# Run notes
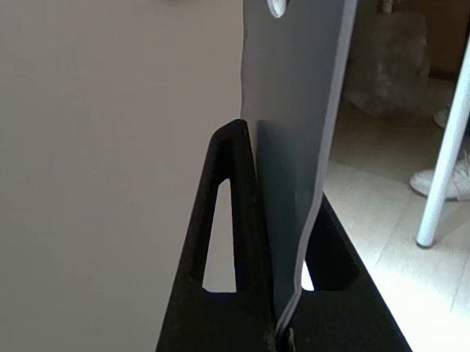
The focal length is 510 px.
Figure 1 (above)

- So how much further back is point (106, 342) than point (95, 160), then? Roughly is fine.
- Around 0.11 m, I think.
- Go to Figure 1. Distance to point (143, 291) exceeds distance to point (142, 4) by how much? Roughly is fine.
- About 0.15 m.
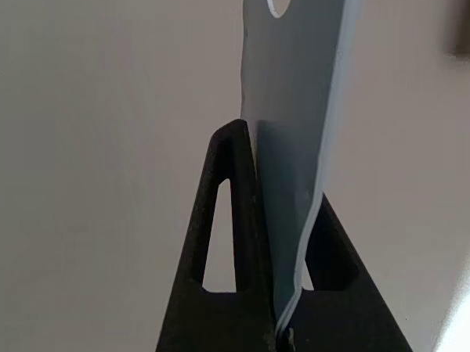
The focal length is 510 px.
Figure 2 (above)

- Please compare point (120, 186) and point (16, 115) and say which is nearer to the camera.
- Looks like point (16, 115).
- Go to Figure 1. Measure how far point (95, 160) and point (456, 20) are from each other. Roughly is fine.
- The distance is about 2.08 m.
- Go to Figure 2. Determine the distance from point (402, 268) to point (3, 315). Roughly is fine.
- ~0.31 m
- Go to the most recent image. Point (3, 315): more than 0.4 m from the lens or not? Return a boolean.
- false
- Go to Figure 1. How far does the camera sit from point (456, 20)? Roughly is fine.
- Around 2.12 m.
